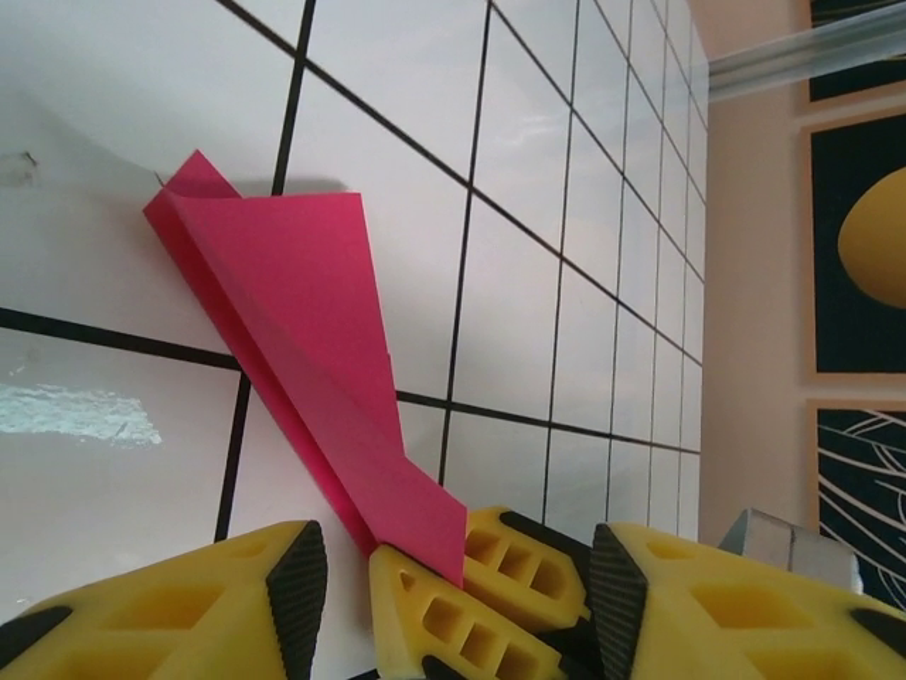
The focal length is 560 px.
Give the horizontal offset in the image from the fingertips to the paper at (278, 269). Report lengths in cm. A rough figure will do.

Left 5 centimetres

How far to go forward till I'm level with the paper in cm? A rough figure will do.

9 centimetres

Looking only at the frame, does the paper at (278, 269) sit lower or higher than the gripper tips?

Higher

